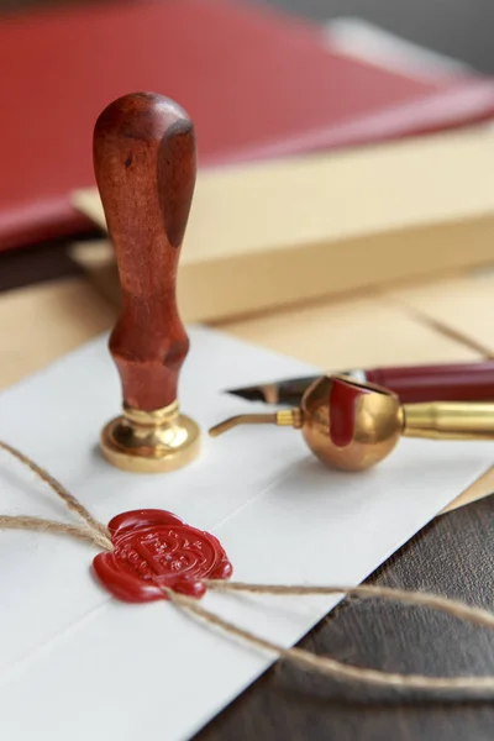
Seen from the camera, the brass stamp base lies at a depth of 372 millimetres.
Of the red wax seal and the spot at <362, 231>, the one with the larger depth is the spot at <362, 231>.
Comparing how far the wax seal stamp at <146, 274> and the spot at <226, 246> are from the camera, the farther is the spot at <226, 246>.
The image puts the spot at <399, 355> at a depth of 449 millimetres.
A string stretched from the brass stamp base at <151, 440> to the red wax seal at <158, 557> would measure 46 millimetres.
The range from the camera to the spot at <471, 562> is 344 millimetres.
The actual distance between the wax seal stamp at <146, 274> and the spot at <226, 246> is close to 125 millimetres.
